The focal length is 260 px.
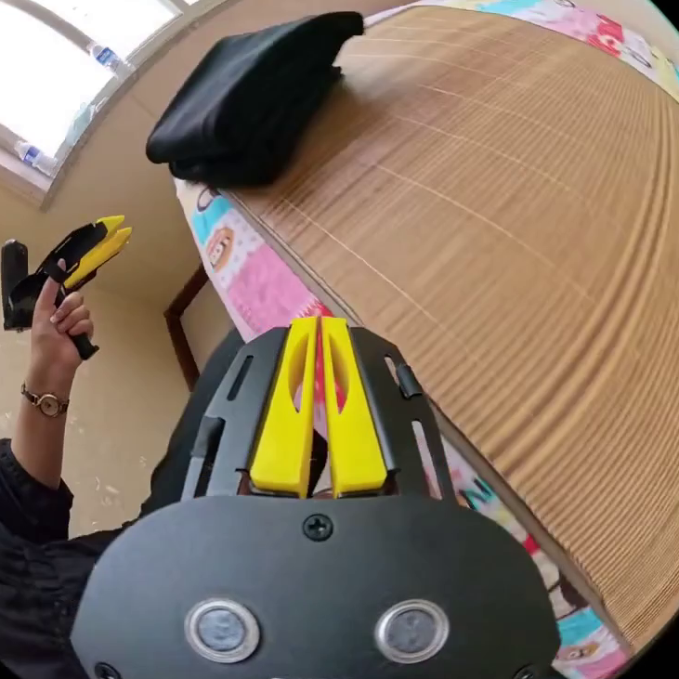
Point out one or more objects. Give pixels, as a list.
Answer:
- window (58, 11)
- bamboo mat (523, 244)

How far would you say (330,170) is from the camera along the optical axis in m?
0.205

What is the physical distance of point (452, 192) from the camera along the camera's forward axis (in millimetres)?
156

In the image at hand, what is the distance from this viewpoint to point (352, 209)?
0.187 meters

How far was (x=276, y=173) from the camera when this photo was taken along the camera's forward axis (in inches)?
9.24

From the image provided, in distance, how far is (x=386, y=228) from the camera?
0.173 m

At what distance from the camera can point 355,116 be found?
215 millimetres
